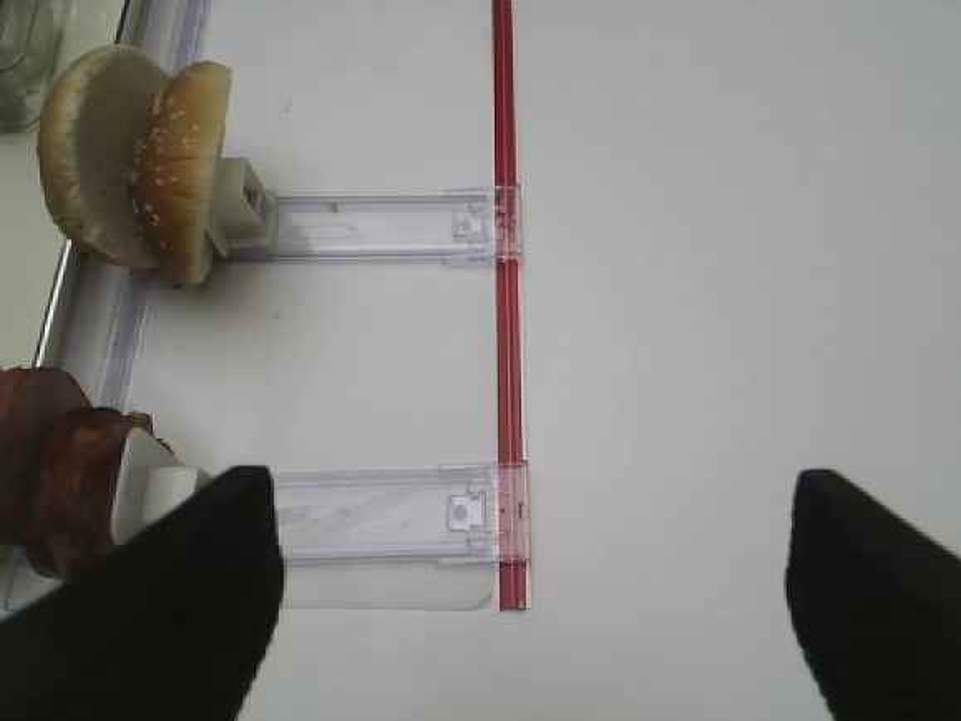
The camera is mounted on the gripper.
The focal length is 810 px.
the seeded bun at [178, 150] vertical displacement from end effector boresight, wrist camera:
1.8 cm up
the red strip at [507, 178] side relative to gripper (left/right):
left
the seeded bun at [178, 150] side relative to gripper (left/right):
left
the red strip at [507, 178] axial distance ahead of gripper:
29.0 cm
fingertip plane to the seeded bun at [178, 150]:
19.7 cm
